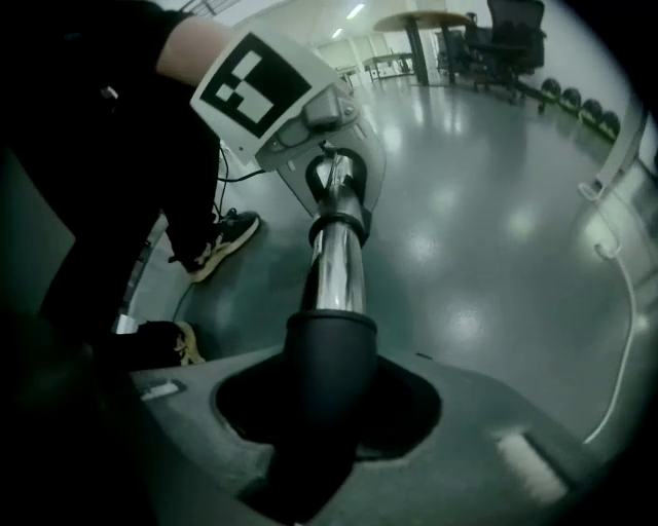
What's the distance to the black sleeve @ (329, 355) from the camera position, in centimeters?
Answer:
About 6.9 cm
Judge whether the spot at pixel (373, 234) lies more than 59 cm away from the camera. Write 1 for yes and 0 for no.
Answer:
0
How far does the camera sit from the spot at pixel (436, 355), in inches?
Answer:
About 7.2 in
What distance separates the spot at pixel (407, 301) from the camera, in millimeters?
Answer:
About 238 mm
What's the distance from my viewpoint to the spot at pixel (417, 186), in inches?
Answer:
About 14.1 in
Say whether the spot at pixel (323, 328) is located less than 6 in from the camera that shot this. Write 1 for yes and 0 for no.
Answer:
1
